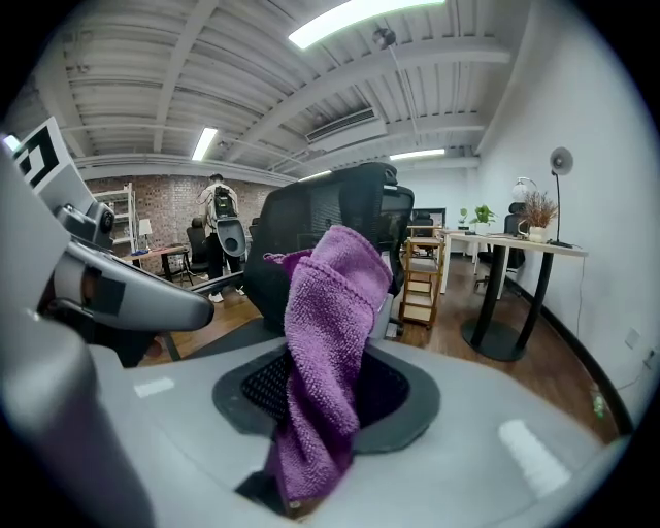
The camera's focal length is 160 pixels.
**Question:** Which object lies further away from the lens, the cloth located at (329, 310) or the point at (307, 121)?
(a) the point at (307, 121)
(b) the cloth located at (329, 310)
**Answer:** a

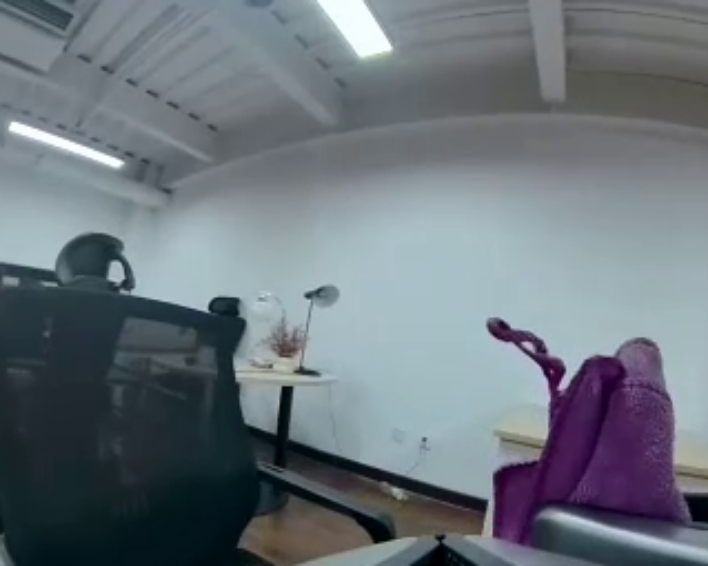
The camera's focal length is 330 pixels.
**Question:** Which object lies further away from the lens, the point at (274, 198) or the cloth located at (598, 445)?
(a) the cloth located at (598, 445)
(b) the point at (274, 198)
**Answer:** b

